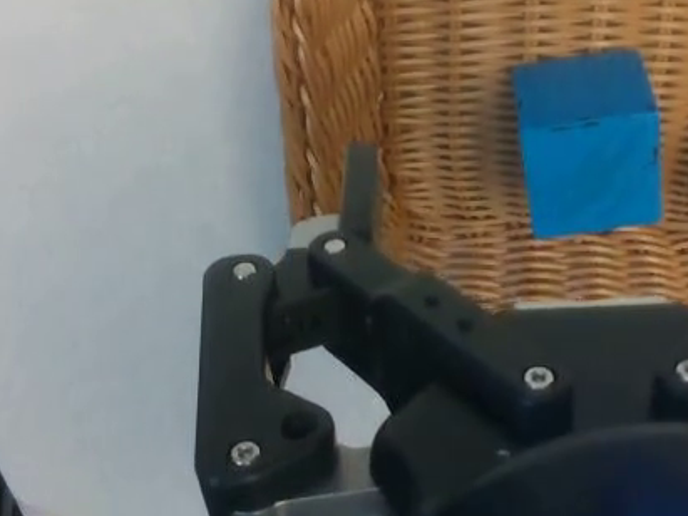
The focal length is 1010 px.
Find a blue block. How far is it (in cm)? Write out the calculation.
Location: (586, 108)
Opposite edges: (580, 58), (603, 230)
Size in the image = √((603 − 580)² + (230 − 58)²) = 174 px
Physical size ≈ 6.7 cm
Depth = focal length × physical size / size in the image = 1010 × 6.7 / 174 = 38.9 cm
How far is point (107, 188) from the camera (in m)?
0.471
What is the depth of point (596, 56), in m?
0.396
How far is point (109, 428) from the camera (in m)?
0.569
